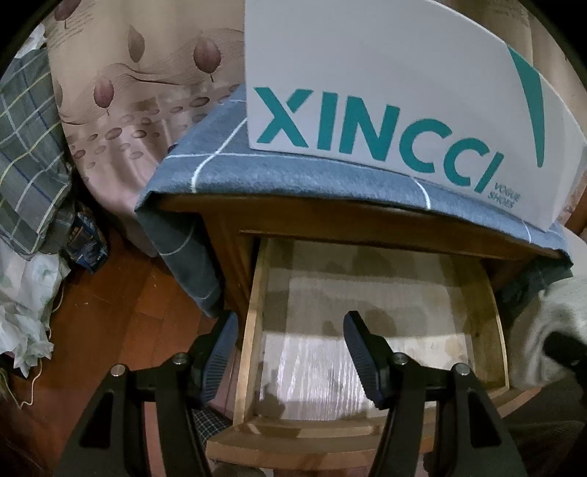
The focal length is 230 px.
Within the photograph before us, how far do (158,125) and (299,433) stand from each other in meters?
0.565

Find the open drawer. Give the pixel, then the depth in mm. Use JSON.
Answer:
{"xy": [253, 330], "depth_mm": 220}

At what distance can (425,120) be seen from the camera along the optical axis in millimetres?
93

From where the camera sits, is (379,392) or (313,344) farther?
(313,344)

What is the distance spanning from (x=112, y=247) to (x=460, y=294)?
1069mm

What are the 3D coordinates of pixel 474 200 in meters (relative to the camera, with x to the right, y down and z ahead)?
(0.129, -0.036, 0.117)

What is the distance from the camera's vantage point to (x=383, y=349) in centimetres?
8.2

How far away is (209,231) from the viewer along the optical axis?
20.3 cm

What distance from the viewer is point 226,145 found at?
137 millimetres

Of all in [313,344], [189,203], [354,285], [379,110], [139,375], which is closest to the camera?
[139,375]

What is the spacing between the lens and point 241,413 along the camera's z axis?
169 mm

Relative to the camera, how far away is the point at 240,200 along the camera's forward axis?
133 mm

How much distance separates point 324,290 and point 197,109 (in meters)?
0.438

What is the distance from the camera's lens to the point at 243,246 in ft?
0.773

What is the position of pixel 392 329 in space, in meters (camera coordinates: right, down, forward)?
(0.146, 0.111, 0.288)

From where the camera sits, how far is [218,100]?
391 mm

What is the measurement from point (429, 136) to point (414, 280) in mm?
290

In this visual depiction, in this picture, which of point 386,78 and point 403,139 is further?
point 403,139
